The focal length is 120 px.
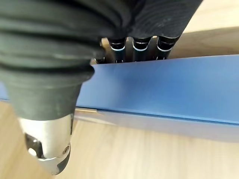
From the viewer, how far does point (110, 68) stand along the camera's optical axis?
0.422 ft

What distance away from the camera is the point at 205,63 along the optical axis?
0.10 m

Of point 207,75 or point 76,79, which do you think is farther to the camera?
point 207,75

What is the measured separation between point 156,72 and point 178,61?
23 mm

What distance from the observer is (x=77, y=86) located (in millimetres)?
82

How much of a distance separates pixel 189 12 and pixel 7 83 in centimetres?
11.8

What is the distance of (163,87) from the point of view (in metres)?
0.10

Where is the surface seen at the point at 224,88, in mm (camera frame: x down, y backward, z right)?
(-5, -89, 85)

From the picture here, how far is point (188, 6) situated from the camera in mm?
70

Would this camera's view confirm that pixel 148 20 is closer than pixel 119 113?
Yes

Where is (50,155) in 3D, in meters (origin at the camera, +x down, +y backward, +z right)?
(0.048, -0.093, -0.049)

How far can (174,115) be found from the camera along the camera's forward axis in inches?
3.53

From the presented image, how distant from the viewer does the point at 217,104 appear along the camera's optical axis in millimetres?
87

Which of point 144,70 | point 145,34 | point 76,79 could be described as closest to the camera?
point 76,79

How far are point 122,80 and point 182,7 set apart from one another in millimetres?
68

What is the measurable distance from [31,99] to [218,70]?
14.2cm

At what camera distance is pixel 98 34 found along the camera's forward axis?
70mm

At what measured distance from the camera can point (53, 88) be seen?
71mm

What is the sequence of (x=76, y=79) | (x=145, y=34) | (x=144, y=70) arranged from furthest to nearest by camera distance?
(x=144, y=70) > (x=145, y=34) > (x=76, y=79)

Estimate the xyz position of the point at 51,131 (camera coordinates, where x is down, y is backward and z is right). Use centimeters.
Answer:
(2.6, -8.1, -4.3)

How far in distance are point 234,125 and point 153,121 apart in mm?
54
